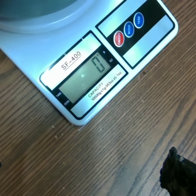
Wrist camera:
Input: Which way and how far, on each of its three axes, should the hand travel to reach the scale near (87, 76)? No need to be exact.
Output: 1 cm to the right / 2 cm up / 9 cm forward
